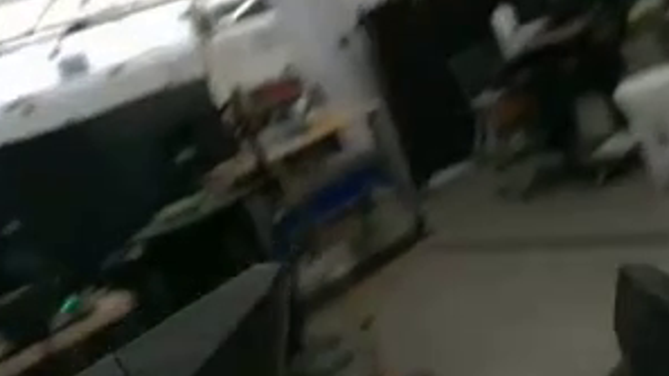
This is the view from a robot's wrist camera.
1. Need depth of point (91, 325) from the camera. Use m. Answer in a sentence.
It's about 2.69 meters away.
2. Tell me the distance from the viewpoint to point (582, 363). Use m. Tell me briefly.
Depth: 2.60 meters.
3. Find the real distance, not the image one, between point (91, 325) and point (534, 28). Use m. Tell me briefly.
Somewhere around 3.23 meters.
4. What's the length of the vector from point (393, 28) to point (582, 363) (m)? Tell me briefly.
Around 2.99 meters, point to point.
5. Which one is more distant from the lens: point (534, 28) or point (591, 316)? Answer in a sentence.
The more distant is point (534, 28).
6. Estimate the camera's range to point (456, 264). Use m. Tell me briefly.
Roughly 4.23 meters.
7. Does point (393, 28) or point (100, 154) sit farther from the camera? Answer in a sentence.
It's point (393, 28).
